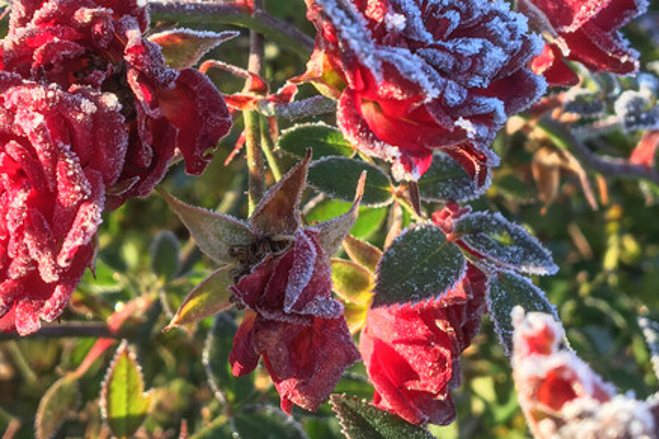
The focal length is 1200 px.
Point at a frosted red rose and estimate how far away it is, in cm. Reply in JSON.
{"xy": [21, 192], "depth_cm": 18.2}
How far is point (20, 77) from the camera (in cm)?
18.3
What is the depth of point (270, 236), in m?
0.199
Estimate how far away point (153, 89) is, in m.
0.187
